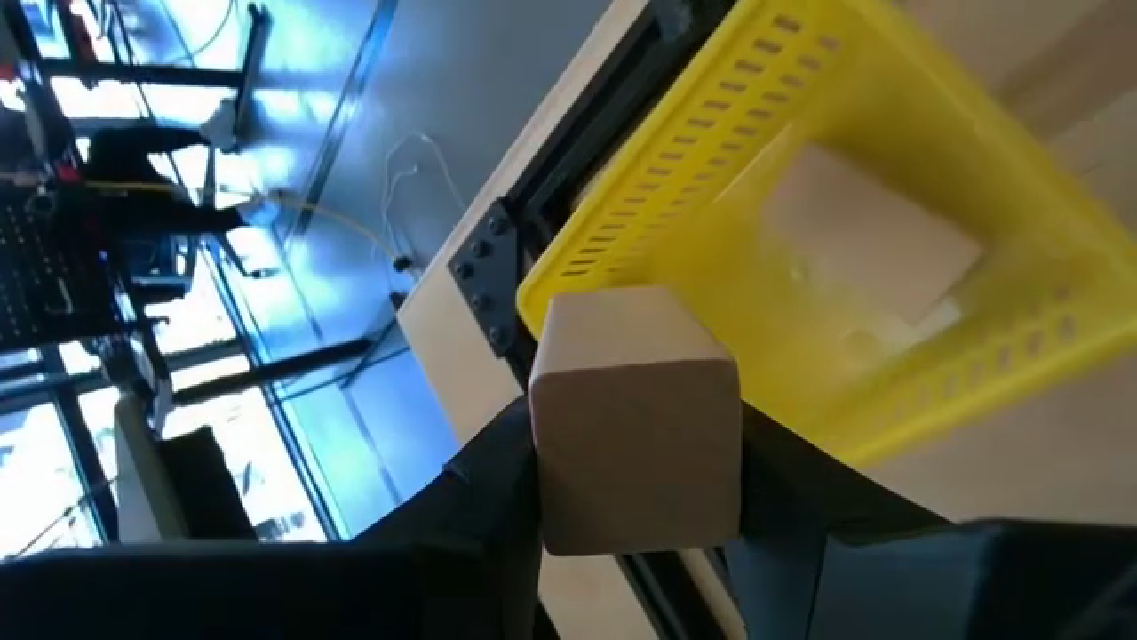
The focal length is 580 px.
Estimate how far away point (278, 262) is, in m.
2.741
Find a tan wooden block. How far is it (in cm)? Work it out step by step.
Location: (635, 418)
Edge pixels: (531, 427), (742, 413)
Apparent size = sqrt((742 - 531)**2 + (427 - 413)**2) = 211 px
True size ~ 3.0 cm
Depth = focal length * true size / apparent size = 580 * 3.0 / 211 = 8.2 cm
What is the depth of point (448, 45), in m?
1.558
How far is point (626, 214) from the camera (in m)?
0.207
